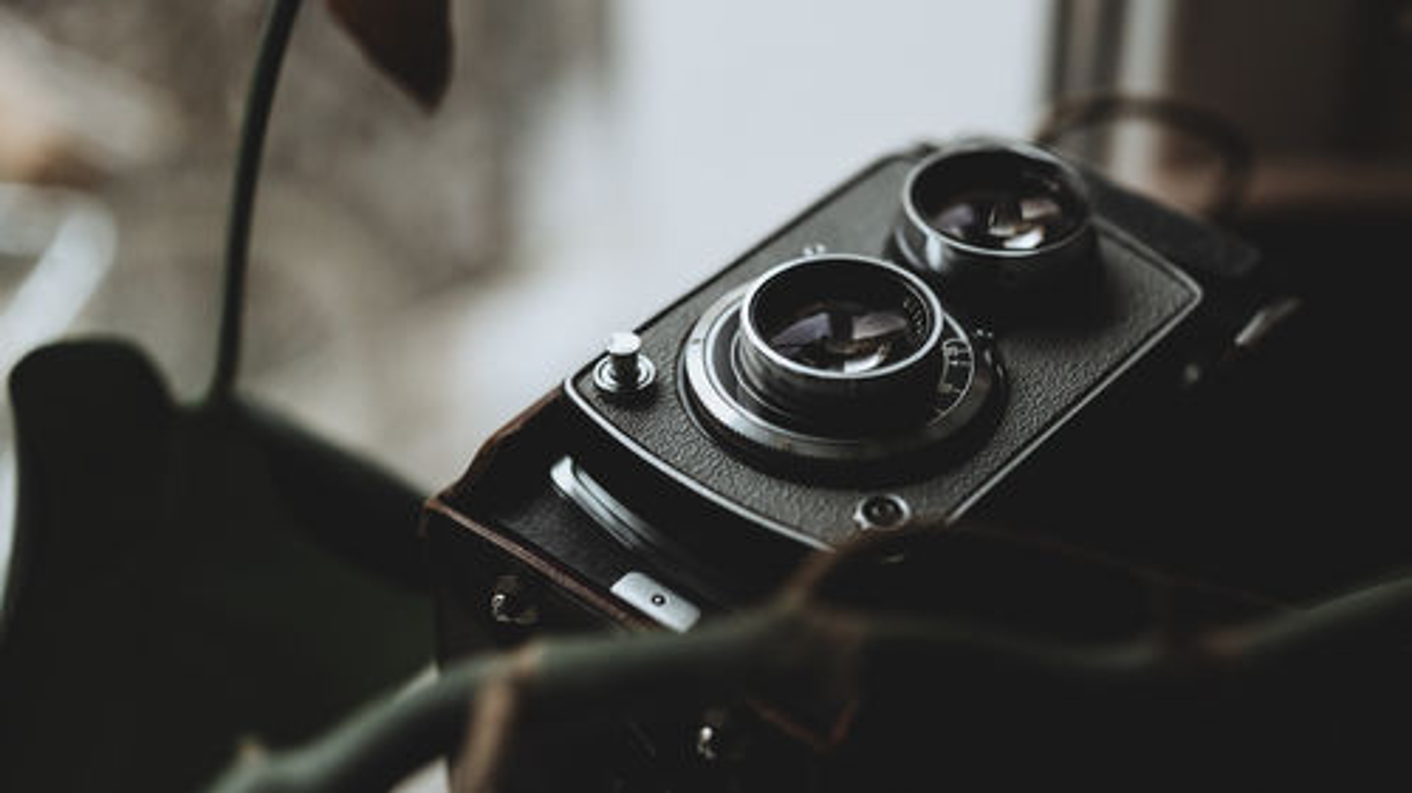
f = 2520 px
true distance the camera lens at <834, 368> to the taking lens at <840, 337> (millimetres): 6
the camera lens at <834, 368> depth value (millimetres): 395
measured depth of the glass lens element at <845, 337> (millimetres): 399
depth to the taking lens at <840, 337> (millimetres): 399
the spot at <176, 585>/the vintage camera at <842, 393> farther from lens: spot at <176, 585>
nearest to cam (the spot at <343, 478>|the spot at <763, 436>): spot at <763, 436>
